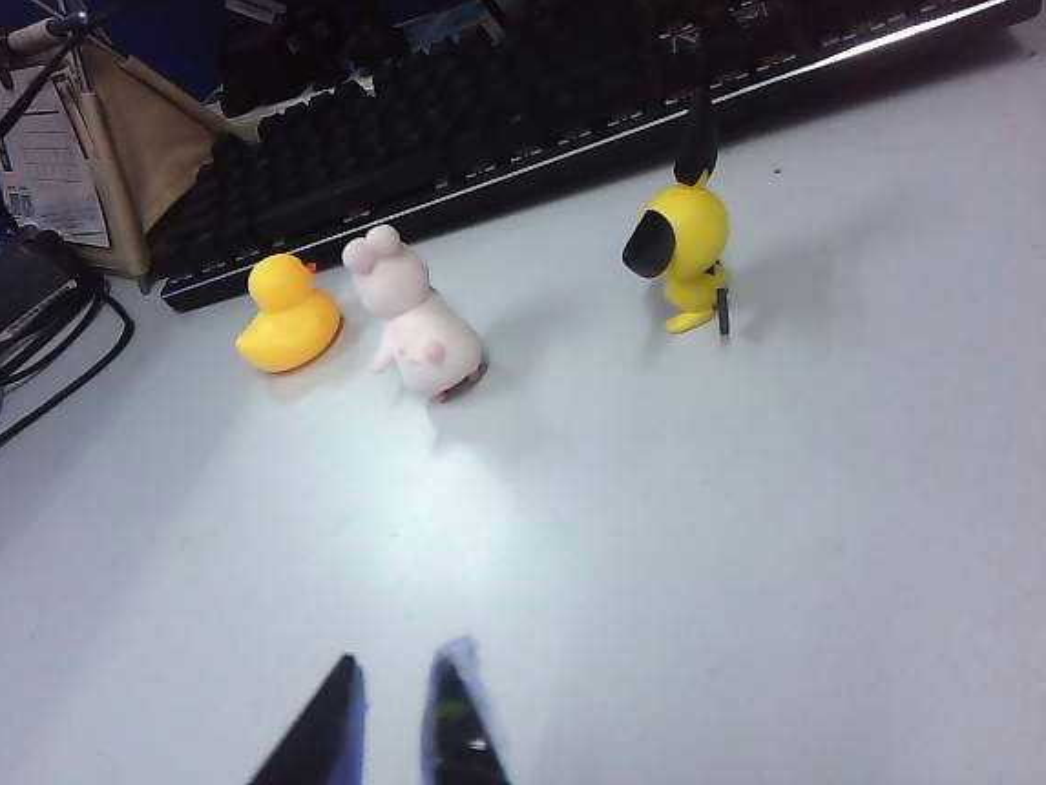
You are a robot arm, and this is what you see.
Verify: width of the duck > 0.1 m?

No

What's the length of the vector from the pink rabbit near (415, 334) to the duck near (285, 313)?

0.094 m

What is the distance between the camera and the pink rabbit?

0.307 m

